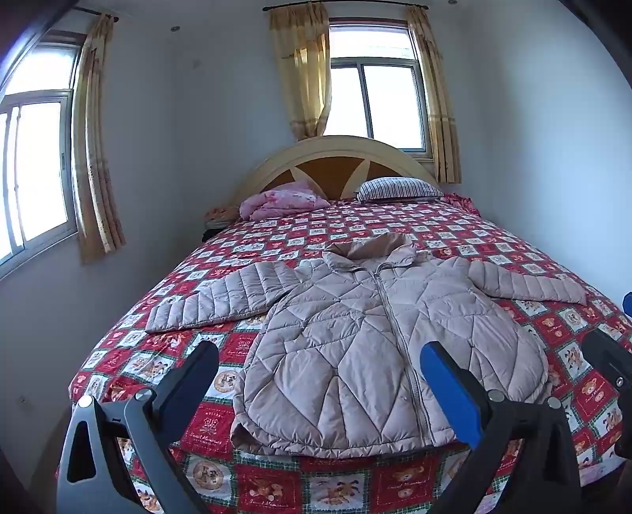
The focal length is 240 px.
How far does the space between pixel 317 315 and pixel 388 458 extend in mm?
299

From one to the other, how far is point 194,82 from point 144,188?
1.175 meters

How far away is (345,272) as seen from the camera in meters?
0.666

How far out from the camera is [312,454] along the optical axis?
223 mm

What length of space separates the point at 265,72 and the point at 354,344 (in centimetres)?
229.6

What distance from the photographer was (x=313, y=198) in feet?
5.227

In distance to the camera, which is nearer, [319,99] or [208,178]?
[319,99]

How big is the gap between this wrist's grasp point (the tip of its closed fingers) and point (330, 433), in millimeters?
195

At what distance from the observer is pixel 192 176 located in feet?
6.530

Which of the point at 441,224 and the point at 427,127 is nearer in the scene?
the point at 441,224

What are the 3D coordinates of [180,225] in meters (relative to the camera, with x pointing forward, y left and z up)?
(2.020, 1.305, 0.440)

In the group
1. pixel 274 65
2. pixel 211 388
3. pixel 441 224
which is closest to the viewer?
pixel 211 388

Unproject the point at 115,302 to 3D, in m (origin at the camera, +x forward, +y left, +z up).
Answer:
(1.198, 1.345, -0.204)

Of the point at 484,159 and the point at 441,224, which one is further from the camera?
the point at 484,159

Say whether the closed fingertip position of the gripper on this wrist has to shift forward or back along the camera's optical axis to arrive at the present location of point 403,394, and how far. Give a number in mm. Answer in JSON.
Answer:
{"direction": "forward", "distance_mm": 148}

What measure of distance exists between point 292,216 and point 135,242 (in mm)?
1196

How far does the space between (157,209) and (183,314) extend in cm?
162.9

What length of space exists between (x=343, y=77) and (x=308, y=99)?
412mm

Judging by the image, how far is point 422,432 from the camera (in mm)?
231

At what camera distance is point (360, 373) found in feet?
1.059

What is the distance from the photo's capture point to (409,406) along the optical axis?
26.4cm

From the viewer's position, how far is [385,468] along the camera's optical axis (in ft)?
0.762

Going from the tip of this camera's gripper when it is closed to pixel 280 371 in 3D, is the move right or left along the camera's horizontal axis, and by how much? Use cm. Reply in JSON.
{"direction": "left", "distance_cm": 5.7}

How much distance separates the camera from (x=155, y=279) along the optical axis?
1628mm

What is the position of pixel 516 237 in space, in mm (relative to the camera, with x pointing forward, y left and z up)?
(883, -962, 166)

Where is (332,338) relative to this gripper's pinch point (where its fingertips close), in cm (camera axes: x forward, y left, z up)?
(27.6, -2.5, -8.0)

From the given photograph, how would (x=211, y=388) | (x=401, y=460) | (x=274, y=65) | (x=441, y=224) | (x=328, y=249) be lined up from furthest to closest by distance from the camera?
1. (x=274, y=65)
2. (x=441, y=224)
3. (x=328, y=249)
4. (x=211, y=388)
5. (x=401, y=460)
